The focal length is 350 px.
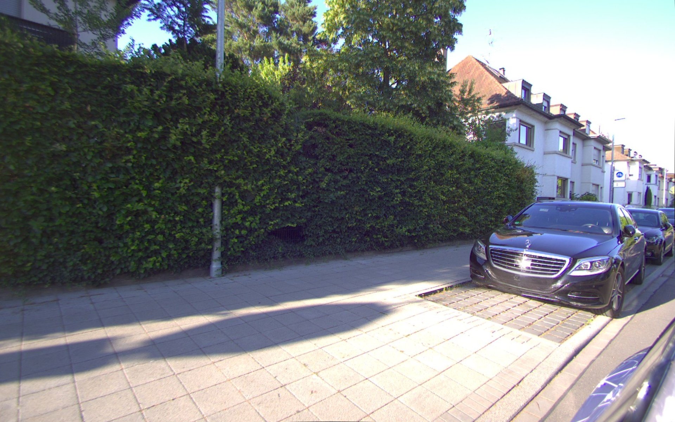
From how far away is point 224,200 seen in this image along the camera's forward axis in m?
5.58

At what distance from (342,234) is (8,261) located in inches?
204

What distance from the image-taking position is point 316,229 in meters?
6.89

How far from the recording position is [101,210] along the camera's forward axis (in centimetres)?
450

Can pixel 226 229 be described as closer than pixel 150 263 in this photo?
No

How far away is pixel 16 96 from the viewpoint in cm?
380

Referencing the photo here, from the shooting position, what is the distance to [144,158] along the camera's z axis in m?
4.71

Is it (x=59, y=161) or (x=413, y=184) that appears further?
(x=413, y=184)

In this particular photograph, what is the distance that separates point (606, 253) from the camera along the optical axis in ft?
14.7

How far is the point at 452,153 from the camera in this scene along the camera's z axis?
9.40 meters

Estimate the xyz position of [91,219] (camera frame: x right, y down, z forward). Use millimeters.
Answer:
(-3095, 160, 4468)

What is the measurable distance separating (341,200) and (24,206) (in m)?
4.86

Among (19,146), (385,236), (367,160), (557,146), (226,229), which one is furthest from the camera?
(557,146)

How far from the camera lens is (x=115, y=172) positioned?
4.54 meters

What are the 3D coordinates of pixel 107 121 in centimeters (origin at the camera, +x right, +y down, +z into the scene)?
(-284, -103, 440)

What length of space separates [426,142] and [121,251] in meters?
6.72

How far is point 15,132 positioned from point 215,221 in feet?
8.31

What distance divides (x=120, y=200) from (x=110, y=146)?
685 mm

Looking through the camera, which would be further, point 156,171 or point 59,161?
point 156,171

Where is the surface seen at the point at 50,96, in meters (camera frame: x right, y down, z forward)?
(-3.26, -1.23, 4.03)

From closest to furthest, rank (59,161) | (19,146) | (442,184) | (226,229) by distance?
1. (19,146)
2. (59,161)
3. (226,229)
4. (442,184)

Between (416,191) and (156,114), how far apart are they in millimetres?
5942

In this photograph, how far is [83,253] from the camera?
4463 mm
